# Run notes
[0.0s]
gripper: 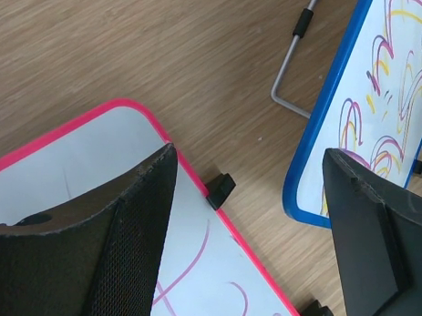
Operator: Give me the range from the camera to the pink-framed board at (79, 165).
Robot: 21.7 centimetres
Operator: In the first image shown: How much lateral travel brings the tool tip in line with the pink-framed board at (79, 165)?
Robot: Left: 10.7 centimetres
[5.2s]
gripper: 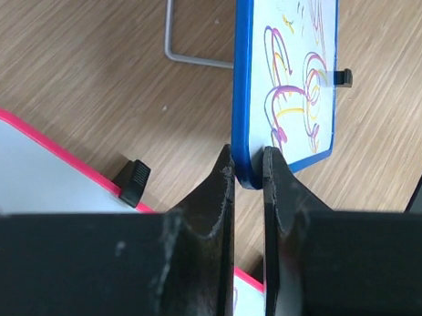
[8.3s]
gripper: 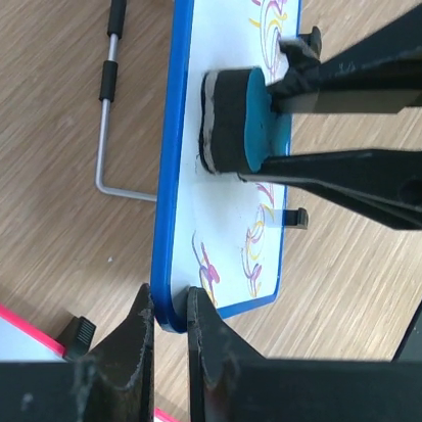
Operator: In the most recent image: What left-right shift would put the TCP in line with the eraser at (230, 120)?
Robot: Right: 2.0 centimetres
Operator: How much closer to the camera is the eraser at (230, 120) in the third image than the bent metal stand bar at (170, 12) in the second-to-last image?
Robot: 12.5 centimetres
